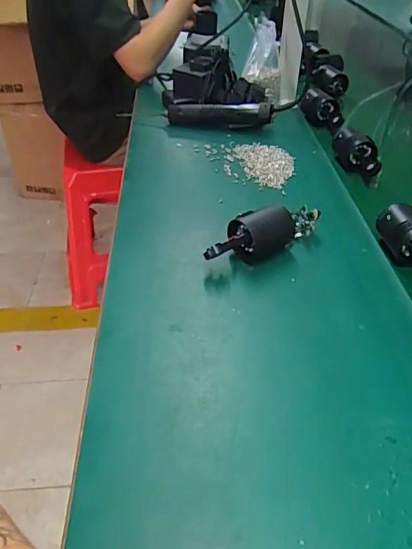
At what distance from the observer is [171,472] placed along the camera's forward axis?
0.367 m

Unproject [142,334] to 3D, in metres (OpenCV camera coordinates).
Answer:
(-0.065, 0.061, 0.470)

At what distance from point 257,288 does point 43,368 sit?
105.1cm

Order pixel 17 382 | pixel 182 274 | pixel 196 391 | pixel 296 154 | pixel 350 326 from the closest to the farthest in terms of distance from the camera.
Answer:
pixel 196 391 → pixel 350 326 → pixel 182 274 → pixel 296 154 → pixel 17 382

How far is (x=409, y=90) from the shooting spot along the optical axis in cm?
170.7

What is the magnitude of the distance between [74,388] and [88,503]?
103.4 centimetres

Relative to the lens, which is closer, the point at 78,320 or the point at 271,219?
the point at 271,219

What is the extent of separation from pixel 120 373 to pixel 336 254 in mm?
318

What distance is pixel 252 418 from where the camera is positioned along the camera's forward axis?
1.319 ft

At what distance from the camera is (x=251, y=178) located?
0.721 metres

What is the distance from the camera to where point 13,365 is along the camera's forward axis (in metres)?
1.400

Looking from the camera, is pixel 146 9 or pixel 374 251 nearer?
pixel 374 251

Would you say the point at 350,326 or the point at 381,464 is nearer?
the point at 381,464

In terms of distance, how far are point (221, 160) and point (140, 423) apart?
19.79 inches

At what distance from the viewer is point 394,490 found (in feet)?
1.164

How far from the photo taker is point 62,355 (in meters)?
1.429

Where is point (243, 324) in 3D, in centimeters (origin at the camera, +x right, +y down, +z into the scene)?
(4.1, 5.3, 48.4)

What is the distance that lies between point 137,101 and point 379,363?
2.665 feet

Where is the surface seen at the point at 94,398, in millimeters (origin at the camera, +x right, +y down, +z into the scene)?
(-97, 108, 407)

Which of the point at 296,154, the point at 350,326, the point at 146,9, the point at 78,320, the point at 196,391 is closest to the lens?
the point at 196,391

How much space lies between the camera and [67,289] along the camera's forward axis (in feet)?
5.296

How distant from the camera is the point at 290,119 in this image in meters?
0.870

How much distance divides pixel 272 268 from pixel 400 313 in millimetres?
153
